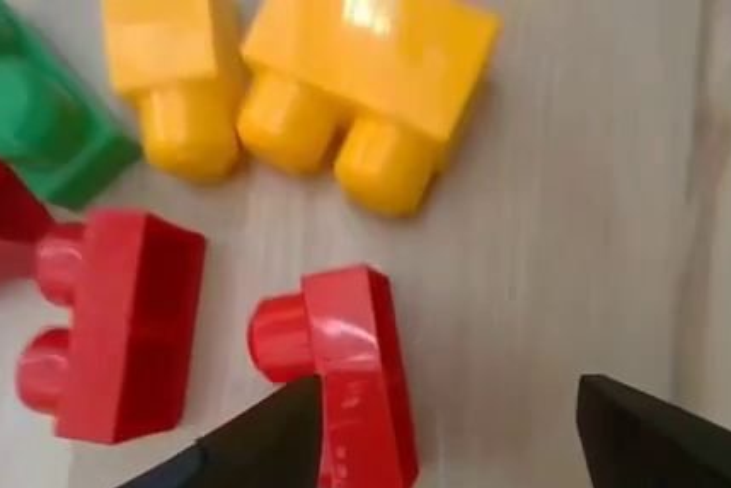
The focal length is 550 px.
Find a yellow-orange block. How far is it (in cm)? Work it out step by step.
Position in the image: (174, 40)
Endpoints: (115, 90), (242, 90)
Span in the image = 242 - 115 = 127 px
Actual span ≈ 3.5 cm
Distance from the camera = focal length * actual span / span in the image = 550 * 3.5 / 127 = 15.2 cm
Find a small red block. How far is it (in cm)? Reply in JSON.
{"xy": [321, 331], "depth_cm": 14.2}
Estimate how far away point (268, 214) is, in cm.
18.0
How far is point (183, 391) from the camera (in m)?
0.175
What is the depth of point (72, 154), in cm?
16.1
